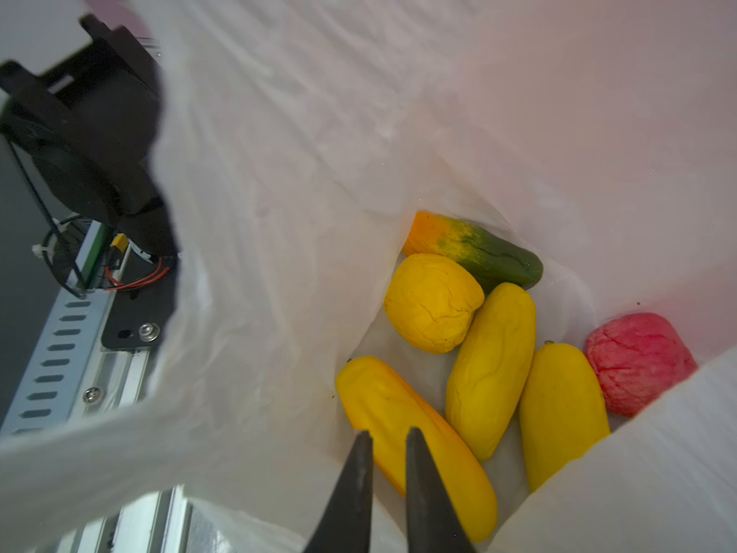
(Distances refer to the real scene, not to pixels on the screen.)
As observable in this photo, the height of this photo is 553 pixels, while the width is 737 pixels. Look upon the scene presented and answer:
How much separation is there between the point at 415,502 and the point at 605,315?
0.26 m

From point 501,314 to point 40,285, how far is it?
0.37 m

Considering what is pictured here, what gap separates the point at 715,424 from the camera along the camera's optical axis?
0.253 ft

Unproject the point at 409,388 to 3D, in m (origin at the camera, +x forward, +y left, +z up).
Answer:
(0.207, -0.028, -0.070)

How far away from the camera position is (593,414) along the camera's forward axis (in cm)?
19.1

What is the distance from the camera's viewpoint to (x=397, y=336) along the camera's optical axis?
0.26m

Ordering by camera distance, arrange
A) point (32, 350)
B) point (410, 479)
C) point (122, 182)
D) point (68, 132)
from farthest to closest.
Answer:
1. point (32, 350)
2. point (122, 182)
3. point (68, 132)
4. point (410, 479)

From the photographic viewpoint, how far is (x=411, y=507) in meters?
0.07

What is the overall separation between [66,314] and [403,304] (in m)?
0.27

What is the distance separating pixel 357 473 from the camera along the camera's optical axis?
7.6cm

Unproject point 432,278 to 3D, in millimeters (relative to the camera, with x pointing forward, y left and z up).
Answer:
(220, -47, -1)

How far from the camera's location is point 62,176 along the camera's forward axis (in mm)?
178

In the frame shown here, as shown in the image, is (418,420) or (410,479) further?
(418,420)

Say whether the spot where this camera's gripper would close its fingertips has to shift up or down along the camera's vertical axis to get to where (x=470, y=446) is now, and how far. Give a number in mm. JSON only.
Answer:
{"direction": "down", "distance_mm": 54}

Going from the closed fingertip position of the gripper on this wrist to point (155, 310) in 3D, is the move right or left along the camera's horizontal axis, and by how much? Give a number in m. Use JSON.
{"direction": "left", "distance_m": 0.176}

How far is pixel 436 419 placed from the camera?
0.641ft

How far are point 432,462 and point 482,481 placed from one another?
0.13 metres

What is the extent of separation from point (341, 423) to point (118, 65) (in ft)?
0.78

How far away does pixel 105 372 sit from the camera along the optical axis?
9.61 inches

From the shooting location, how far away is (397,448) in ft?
0.60

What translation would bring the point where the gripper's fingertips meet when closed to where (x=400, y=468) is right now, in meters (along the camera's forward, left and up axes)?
(0.083, -0.013, -0.054)

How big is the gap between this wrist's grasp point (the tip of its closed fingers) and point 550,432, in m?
0.15

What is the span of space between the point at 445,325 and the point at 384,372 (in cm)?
5.2

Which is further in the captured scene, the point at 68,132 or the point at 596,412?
the point at 596,412

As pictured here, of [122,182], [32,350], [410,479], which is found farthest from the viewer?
[32,350]

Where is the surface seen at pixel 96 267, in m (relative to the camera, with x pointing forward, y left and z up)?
(0.280, 0.233, 0.007)

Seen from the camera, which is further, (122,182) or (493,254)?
(493,254)
